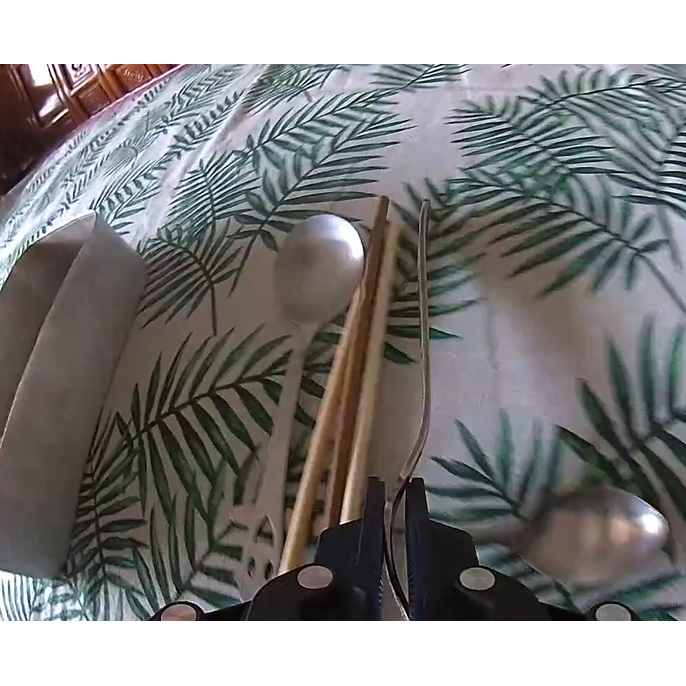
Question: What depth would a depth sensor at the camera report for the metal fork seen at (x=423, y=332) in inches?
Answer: I'd say 6.4 inches.

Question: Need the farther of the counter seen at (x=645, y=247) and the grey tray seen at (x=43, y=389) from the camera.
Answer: The grey tray is further away.

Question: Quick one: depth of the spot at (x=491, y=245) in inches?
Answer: Its depth is about 6.8 inches.

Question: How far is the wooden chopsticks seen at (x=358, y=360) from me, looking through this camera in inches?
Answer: About 6.4 inches from the camera.

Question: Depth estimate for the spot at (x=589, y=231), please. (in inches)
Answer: That's 6.3 inches.

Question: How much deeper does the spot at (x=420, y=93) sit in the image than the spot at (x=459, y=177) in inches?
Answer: 2.3 inches behind.

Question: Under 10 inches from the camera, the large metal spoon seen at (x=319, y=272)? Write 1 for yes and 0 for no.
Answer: 1

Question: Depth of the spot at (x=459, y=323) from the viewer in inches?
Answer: I'd estimate 6.3 inches.

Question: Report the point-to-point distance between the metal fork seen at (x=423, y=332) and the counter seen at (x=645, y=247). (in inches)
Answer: It comes to 4.0 inches.

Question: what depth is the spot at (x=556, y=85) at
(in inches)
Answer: That's 8.8 inches.

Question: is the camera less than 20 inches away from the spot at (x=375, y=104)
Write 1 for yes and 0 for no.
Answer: 1

